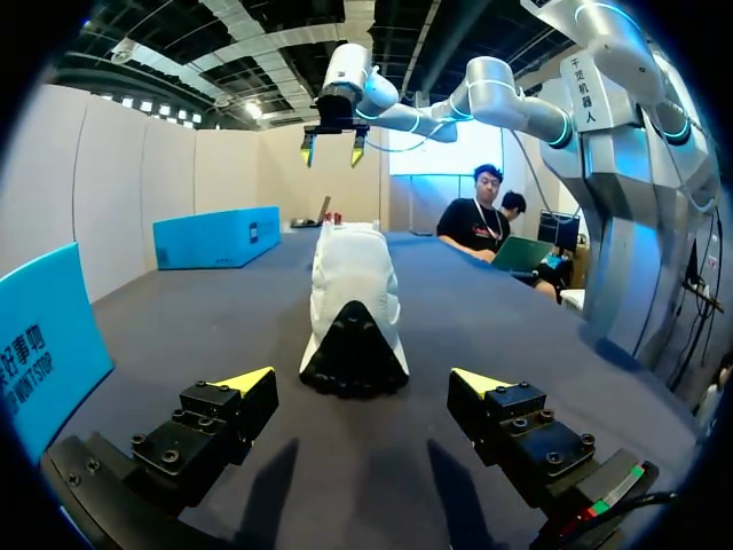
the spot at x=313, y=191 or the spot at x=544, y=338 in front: the spot at x=544, y=338
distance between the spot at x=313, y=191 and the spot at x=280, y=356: 2.53 m
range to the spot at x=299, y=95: 4.81 m
